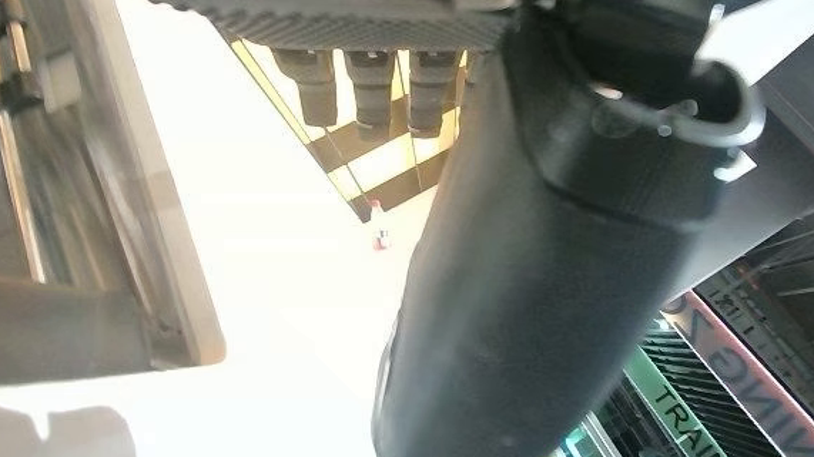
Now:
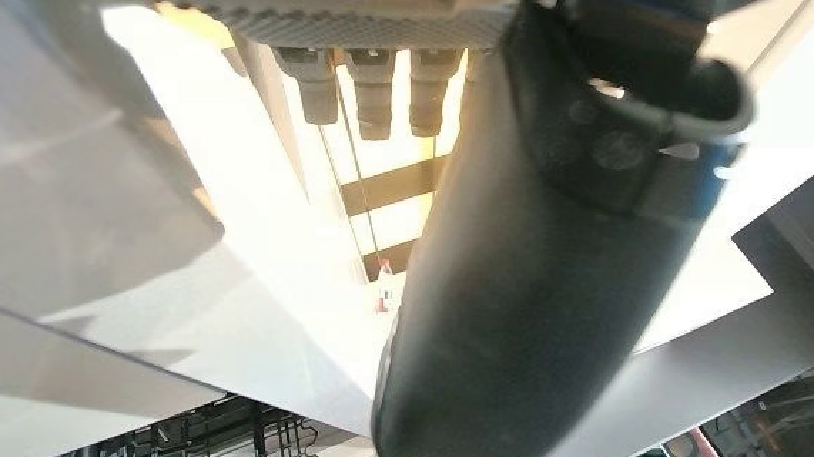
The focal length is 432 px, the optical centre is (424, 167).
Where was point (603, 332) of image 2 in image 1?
on the gripper
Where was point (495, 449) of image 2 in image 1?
on the gripper
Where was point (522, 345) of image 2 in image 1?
on the gripper
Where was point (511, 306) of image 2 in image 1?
on the gripper
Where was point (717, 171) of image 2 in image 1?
on the gripper
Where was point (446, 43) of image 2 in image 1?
on the gripper
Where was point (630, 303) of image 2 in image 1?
on the gripper
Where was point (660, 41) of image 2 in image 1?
on the gripper
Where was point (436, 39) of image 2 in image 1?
on the gripper
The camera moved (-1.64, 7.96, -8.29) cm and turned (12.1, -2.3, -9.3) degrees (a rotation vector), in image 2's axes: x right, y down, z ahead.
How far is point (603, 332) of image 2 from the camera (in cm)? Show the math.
In image 1: it moves with the camera, so can't triangulate
Depth ≈ 6.8 cm
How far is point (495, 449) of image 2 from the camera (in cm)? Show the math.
In image 1: it moves with the camera, so can't triangulate
Depth ≈ 8.6 cm
